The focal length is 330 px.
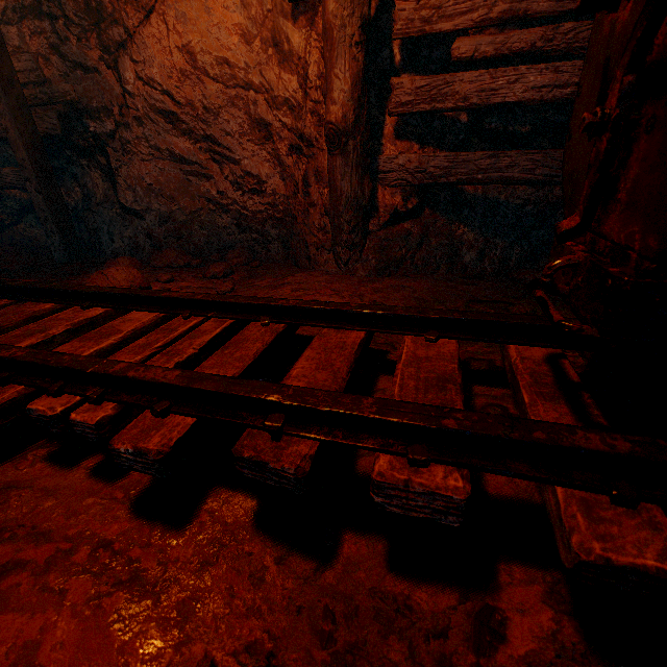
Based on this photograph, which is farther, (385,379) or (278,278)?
(278,278)

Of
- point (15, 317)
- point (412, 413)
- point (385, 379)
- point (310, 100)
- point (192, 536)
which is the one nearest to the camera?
point (412, 413)

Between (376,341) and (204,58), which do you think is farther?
(204,58)

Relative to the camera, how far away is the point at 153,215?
4000mm

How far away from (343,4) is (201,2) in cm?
166

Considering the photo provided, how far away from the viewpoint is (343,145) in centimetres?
259

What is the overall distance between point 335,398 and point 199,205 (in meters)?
3.84

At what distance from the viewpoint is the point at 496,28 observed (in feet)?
8.46

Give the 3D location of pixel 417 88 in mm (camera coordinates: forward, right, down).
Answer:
(2596, 653, -1910)

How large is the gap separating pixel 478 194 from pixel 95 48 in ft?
13.8

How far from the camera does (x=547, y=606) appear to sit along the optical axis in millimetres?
818

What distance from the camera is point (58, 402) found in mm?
1170

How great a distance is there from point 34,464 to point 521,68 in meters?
3.60

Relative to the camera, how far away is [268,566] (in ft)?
3.11

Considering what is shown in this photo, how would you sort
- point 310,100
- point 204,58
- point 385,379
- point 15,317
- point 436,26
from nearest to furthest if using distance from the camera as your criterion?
point 385,379 → point 15,317 → point 436,26 → point 310,100 → point 204,58

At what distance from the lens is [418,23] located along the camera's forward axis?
95.7 inches

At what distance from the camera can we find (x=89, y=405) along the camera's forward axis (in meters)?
1.15

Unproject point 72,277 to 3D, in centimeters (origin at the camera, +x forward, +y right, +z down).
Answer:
(297, -233, -50)

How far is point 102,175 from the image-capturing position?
4117 mm

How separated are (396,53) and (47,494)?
11.6 ft

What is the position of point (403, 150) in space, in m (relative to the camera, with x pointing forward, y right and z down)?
(2.93, 0.62, -1.60)

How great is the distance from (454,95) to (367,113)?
0.67 meters

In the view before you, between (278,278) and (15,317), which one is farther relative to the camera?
(278,278)
